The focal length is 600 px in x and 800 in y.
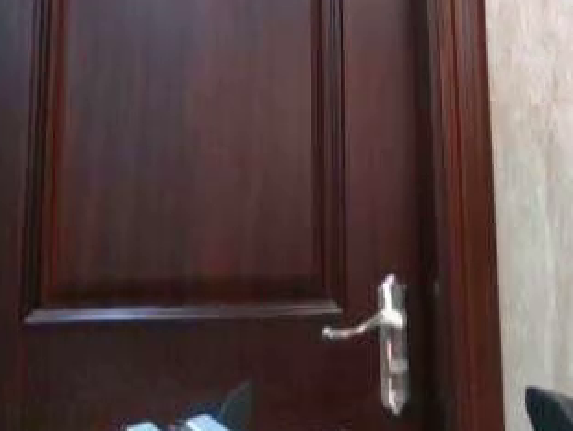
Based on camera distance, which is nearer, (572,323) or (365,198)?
(572,323)

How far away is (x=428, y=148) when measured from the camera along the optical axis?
32.63 inches

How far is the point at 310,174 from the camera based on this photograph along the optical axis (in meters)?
0.880

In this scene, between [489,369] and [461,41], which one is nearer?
[489,369]

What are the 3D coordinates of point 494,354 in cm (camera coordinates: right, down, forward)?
(26.2, 13.1, 72.6)

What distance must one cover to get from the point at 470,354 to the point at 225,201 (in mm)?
378

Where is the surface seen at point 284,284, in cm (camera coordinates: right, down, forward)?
(0.1, 7.4, 86.0)

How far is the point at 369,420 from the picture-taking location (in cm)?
83.1

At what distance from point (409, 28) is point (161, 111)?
38.3 cm

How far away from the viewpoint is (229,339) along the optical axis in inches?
33.54

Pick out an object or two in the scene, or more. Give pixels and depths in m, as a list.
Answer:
- door (205, 122): 0.894 m
- brass-coloured handle (385, 334): 0.828 m

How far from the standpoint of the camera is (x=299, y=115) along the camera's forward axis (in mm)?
892

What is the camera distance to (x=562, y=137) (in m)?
0.771

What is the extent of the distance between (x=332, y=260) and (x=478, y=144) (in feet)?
0.789

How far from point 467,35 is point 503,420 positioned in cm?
38.0

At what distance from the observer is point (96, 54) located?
0.908 m

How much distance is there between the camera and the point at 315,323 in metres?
0.850

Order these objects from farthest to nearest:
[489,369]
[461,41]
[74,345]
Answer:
[74,345] → [461,41] → [489,369]
